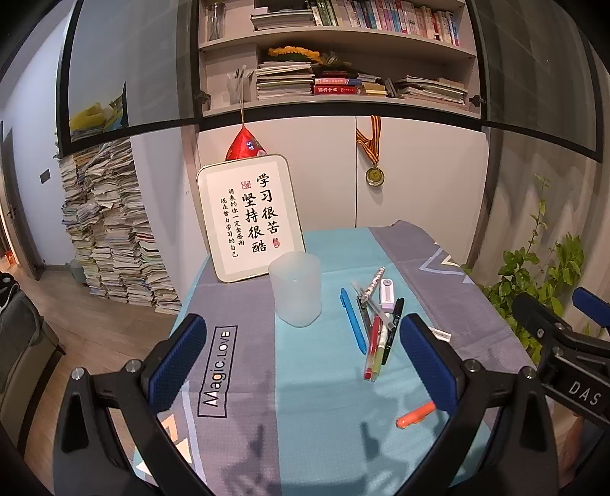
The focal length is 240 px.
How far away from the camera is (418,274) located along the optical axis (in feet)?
1.441

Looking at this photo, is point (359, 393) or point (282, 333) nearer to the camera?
point (359, 393)

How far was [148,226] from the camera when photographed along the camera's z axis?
0.858m

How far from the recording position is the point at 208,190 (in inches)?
16.85

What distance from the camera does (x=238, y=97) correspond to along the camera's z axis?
2.037 ft

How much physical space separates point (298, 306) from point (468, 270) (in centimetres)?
63.5

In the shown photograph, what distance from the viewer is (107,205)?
0.809 m

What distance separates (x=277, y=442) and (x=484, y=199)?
3.330 feet

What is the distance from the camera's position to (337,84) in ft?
1.925

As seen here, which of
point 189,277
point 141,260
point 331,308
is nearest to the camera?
point 331,308

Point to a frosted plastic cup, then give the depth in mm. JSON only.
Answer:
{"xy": [295, 289], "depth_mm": 311}

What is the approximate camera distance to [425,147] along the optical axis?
0.654 m

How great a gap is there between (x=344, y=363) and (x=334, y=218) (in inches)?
22.60

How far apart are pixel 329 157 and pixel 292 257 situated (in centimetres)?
45.9

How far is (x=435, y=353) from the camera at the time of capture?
0.072 meters

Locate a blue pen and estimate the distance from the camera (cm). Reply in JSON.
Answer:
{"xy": [352, 320], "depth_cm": 34.9}

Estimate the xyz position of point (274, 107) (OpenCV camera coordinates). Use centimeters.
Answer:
(-10.0, -44.3, 63.0)

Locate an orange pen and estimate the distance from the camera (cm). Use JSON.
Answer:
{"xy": [415, 414], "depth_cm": 19.8}

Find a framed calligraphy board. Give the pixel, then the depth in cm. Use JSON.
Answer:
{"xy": [250, 215], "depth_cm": 45.6}

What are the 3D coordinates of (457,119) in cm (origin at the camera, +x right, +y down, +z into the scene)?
(54.1, -46.2, 61.0)

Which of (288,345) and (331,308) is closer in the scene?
(288,345)
